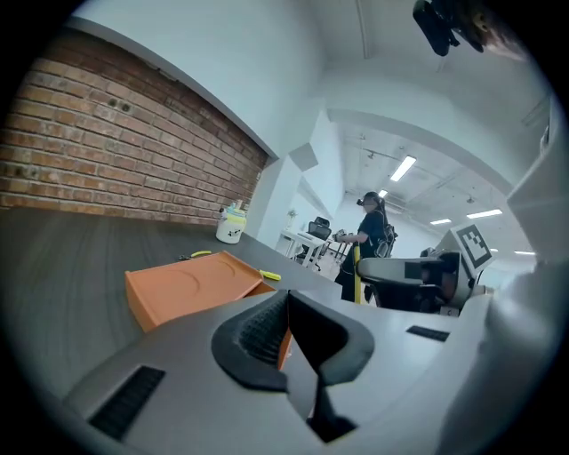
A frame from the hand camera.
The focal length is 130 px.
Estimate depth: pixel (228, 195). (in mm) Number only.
963
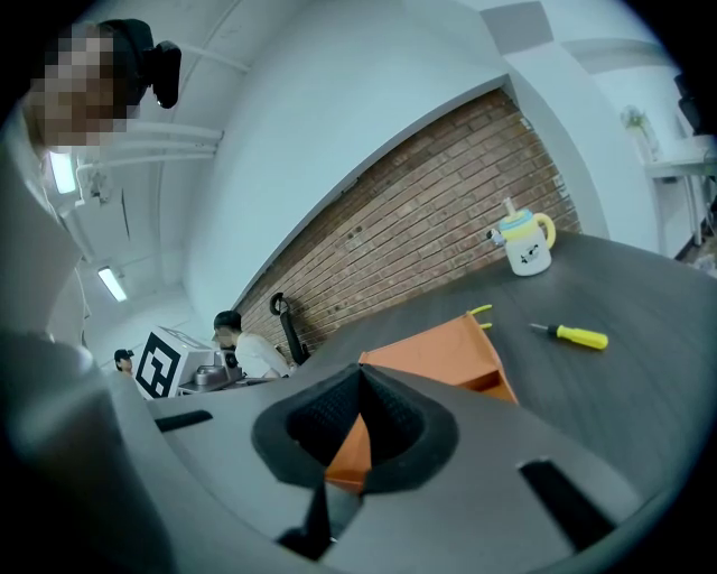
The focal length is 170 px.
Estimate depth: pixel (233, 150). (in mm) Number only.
980
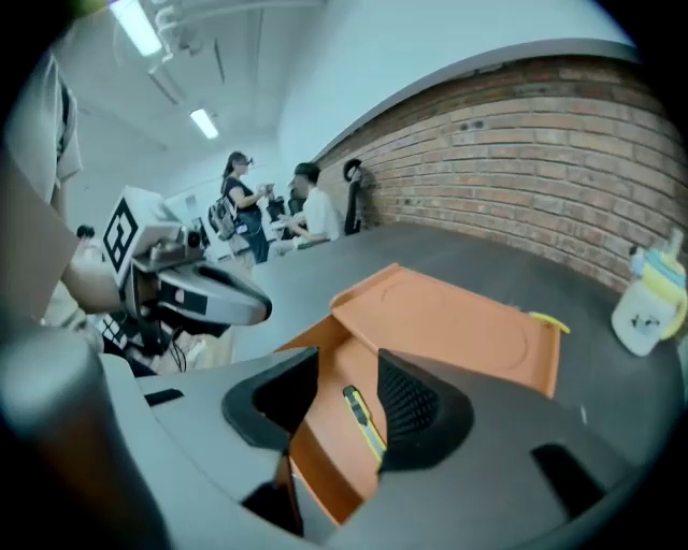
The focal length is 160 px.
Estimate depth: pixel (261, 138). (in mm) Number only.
2846
